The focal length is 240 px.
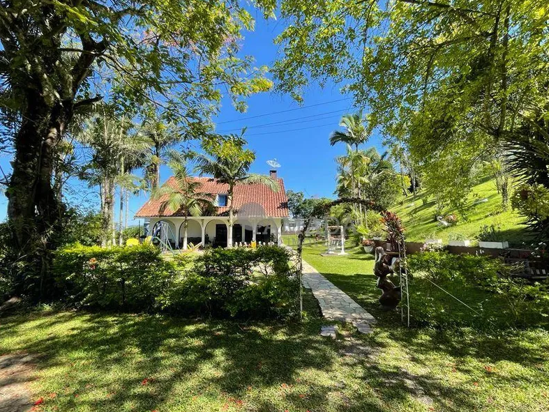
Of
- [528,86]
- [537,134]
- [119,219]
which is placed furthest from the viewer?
[119,219]

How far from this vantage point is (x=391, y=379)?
3030 millimetres

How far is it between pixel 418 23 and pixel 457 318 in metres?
5.64

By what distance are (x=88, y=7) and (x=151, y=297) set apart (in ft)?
20.4

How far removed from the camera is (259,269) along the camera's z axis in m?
5.22

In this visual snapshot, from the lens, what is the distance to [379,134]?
7.37 metres

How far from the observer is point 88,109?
23.1ft

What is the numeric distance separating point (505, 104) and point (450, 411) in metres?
5.42

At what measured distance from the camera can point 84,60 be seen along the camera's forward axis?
5.91 metres

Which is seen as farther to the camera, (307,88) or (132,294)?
(307,88)

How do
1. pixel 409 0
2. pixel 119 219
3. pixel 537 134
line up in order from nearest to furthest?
pixel 409 0 → pixel 537 134 → pixel 119 219

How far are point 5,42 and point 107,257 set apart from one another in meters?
4.39

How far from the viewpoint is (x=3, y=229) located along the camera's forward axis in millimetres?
5655

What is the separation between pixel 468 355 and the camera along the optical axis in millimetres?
3585

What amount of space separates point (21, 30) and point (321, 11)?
5515 millimetres

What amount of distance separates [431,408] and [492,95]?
5.69m

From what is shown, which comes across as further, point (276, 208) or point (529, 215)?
point (276, 208)

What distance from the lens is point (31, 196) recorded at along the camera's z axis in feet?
18.6

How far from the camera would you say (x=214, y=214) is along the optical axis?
2061 centimetres

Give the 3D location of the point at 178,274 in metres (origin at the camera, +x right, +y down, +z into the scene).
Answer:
(-2.03, 1.45, 5.21)

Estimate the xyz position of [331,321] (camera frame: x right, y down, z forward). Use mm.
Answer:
(1184, 2383, 4954)

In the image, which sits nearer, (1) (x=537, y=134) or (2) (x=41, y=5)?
(2) (x=41, y=5)

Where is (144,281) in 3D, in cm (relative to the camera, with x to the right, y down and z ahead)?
(-274, 162, 524)
